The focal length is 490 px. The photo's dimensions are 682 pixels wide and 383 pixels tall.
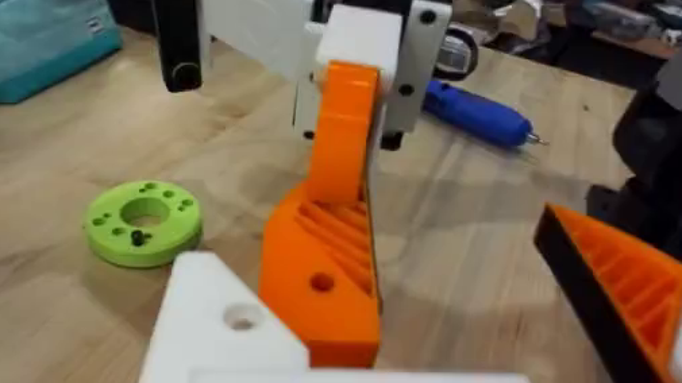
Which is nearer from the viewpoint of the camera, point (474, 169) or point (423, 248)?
point (423, 248)

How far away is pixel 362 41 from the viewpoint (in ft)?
0.641

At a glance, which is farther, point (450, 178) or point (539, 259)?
point (450, 178)

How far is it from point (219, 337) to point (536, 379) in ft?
1.032

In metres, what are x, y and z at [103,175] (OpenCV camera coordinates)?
(-0.219, -0.014, 0.439)

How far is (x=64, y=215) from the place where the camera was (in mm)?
391

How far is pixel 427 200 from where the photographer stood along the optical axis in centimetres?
50.2

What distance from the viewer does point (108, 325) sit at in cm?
31.7

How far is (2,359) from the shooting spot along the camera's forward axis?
0.933 ft

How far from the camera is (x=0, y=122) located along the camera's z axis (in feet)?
1.572

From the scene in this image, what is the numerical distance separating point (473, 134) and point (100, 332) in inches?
19.15

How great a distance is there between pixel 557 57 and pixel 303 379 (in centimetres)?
196.9

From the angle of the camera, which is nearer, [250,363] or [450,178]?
[250,363]

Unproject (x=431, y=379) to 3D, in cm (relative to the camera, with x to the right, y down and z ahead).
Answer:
(1.6, 3.3, 8.6)

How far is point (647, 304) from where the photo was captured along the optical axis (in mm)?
130

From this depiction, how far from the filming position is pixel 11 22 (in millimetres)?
503

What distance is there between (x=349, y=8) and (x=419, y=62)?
46 millimetres
